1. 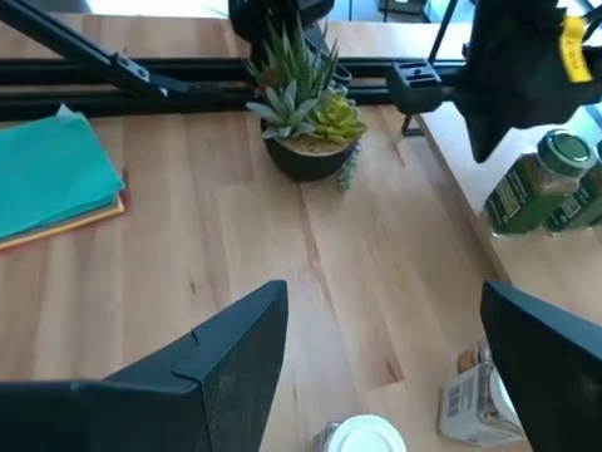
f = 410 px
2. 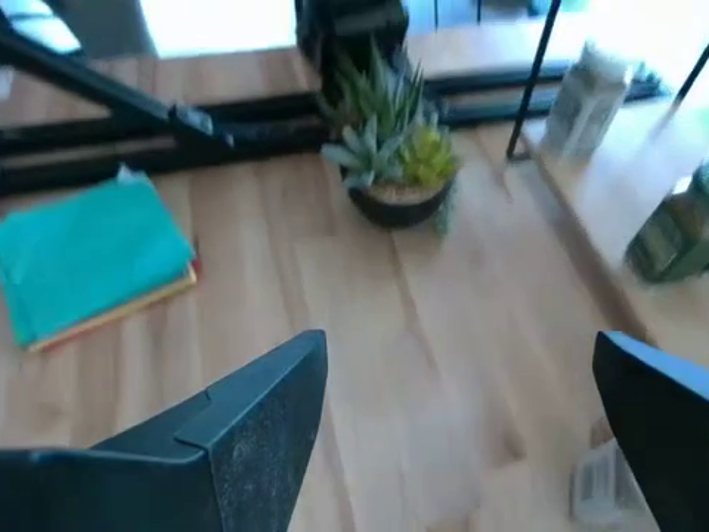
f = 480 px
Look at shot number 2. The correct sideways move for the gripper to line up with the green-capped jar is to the right.
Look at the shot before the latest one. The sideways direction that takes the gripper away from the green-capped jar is left.
